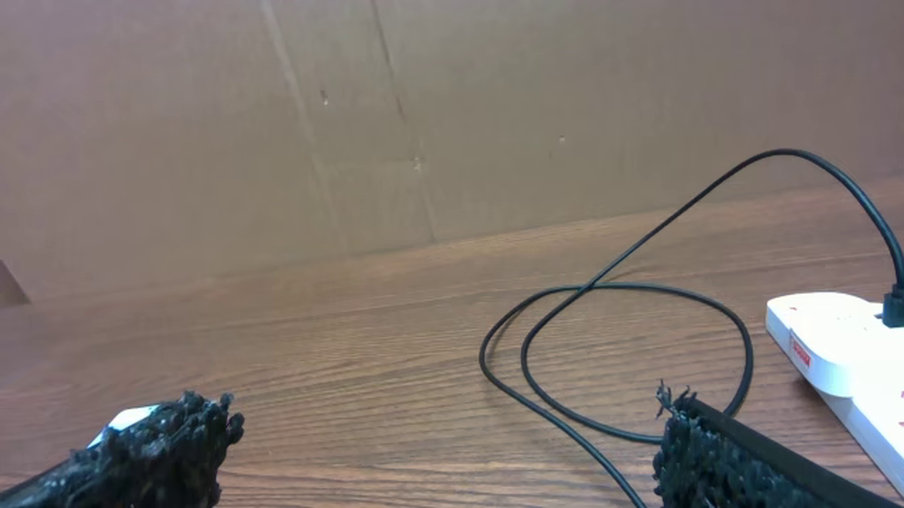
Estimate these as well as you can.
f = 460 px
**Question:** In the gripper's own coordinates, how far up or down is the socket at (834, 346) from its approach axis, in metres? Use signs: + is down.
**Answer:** 0.091

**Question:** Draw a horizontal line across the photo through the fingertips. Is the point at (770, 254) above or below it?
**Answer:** above

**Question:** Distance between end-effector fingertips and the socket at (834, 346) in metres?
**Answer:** 0.287

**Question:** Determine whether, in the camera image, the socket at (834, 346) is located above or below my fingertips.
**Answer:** above

